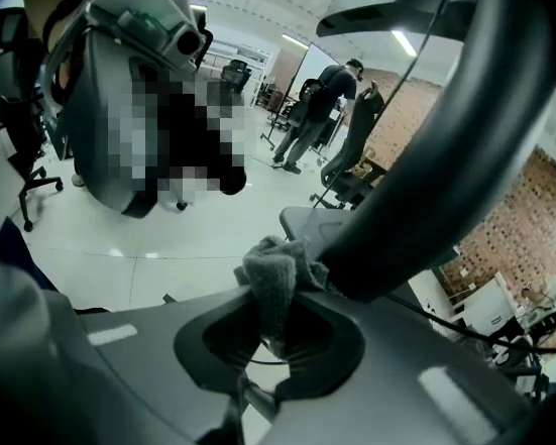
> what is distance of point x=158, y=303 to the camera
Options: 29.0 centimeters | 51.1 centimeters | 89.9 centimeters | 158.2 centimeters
51.1 centimeters
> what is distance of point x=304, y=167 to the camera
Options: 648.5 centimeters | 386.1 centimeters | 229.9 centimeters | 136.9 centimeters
229.9 centimeters
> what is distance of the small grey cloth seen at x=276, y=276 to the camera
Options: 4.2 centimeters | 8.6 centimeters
8.6 centimeters
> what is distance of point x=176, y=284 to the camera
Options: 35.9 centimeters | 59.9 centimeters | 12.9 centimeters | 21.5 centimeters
59.9 centimeters
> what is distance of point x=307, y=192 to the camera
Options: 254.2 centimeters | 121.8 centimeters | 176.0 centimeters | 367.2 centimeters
176.0 centimeters
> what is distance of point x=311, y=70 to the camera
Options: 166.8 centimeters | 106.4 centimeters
166.8 centimeters
